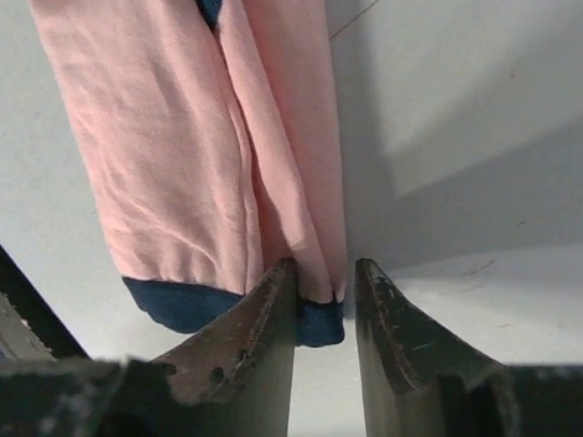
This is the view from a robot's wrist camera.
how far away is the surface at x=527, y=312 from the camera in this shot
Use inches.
Approximately 5 in
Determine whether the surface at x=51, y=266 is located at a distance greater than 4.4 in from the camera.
Yes
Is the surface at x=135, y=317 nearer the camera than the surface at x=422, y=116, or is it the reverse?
The surface at x=422, y=116
